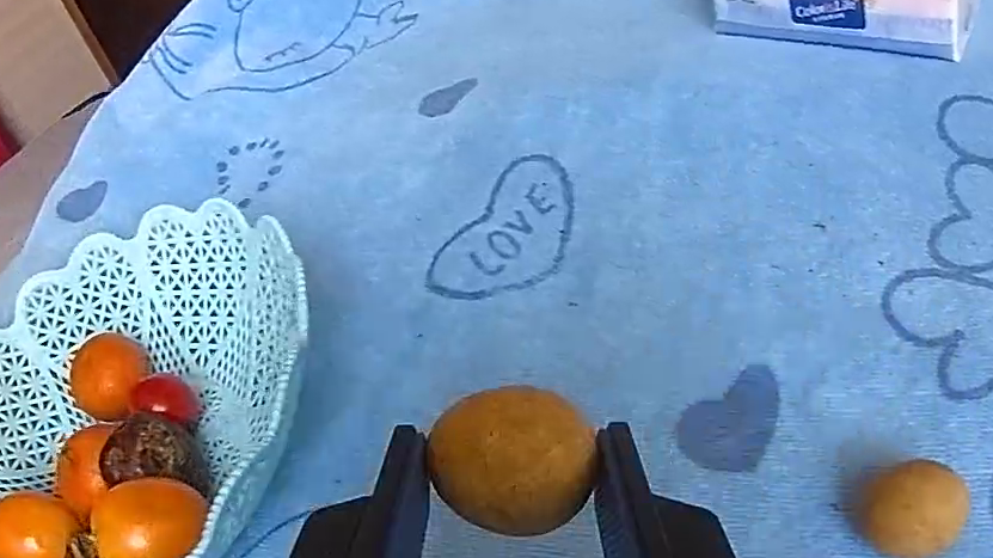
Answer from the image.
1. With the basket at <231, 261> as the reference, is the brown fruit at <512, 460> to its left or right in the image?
right
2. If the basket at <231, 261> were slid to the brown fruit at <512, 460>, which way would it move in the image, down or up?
down
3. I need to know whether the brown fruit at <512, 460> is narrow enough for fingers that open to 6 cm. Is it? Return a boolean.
true
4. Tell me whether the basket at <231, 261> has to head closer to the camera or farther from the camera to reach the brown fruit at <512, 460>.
closer
